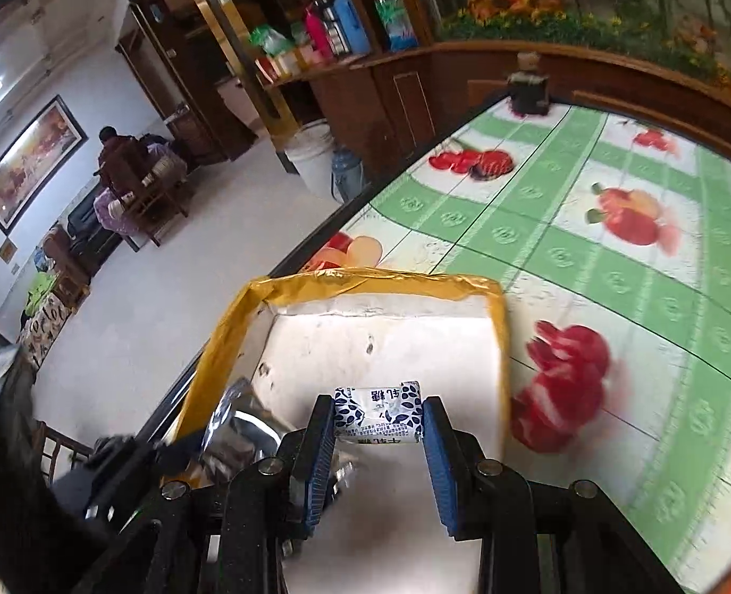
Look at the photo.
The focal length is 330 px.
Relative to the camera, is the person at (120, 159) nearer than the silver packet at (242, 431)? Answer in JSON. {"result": false}
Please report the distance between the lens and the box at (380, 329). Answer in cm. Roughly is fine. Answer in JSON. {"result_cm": 23}
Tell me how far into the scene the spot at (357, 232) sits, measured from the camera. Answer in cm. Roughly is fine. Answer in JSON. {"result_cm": 30}
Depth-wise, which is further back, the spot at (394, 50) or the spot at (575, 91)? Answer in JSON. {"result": "spot at (394, 50)"}
